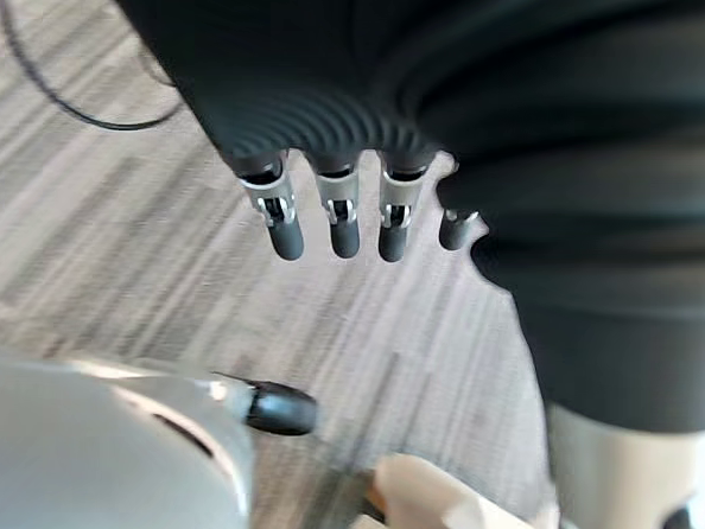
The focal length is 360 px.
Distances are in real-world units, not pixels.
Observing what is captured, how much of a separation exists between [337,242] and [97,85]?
2.140 ft

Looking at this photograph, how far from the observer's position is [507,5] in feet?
0.157

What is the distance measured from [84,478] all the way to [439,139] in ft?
0.609

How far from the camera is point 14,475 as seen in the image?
0.128 meters

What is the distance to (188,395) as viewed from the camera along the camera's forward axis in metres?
0.252

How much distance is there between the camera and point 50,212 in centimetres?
53.6

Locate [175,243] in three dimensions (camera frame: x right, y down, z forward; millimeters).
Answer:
(-277, -32, 564)

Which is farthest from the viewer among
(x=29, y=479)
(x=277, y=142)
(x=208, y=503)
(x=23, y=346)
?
(x=23, y=346)

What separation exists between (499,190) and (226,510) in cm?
22.9

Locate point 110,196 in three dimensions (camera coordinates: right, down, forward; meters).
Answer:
(-0.373, -0.105, 0.563)

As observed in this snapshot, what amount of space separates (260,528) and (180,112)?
0.669m

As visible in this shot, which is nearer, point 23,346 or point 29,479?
point 29,479

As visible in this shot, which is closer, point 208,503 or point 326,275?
point 208,503

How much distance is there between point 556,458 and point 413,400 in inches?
21.84

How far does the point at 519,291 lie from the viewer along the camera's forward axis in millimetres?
66

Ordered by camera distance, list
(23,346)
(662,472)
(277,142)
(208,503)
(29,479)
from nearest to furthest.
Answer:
(662,472) → (277,142) → (29,479) → (208,503) → (23,346)

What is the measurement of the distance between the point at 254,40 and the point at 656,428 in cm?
9.9

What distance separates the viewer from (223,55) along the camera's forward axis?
69mm

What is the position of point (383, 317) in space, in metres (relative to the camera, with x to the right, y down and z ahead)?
(0.055, 0.094, 0.627)

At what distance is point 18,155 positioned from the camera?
54.9 centimetres

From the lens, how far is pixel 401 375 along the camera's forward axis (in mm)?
605

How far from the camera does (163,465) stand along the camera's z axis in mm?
181

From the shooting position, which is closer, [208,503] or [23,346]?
[208,503]
